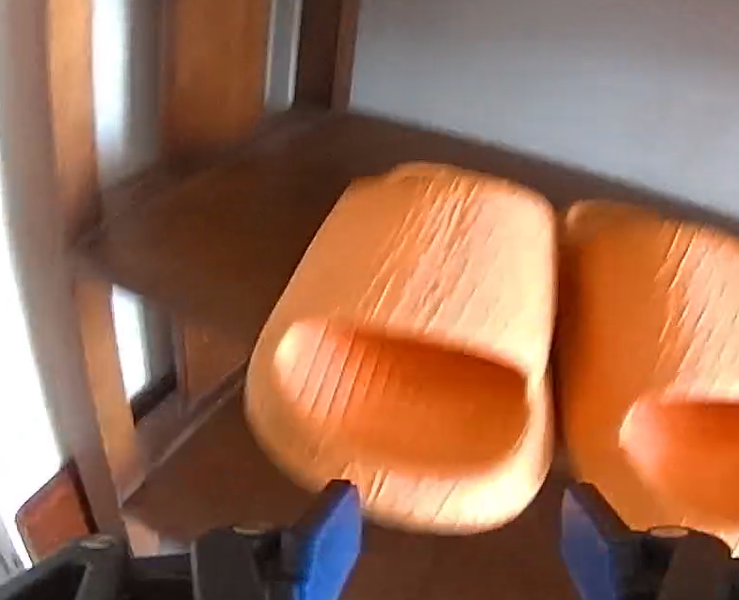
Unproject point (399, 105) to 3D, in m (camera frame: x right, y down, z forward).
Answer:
(0.019, -0.139, 0.489)

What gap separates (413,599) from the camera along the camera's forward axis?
407 millimetres

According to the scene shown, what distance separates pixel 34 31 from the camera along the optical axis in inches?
12.04

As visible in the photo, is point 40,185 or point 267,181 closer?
point 40,185

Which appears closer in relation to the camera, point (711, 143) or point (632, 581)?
point (632, 581)

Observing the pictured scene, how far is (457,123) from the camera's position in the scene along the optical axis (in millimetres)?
474

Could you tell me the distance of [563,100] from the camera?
1.422ft

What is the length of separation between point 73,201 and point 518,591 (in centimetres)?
35.5

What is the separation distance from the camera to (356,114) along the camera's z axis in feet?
1.653

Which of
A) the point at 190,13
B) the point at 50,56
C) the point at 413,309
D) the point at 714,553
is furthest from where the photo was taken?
the point at 190,13

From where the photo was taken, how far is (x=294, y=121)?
52.2 centimetres

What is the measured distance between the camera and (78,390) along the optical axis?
0.416m

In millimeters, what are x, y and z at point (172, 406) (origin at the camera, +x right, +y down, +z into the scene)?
(-148, 77, 507)

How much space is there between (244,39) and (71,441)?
11.51 inches

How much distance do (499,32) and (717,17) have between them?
0.466ft

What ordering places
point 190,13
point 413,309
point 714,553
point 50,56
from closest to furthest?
point 714,553 < point 413,309 < point 50,56 < point 190,13

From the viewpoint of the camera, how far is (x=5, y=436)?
0.414 m

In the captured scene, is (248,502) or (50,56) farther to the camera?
(248,502)

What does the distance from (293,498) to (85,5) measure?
33.9 centimetres

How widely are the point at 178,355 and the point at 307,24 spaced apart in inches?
10.20

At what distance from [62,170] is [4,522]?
25.1 cm

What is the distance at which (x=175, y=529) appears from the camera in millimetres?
440

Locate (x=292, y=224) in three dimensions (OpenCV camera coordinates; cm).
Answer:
(-4.5, -4.4, 40.8)
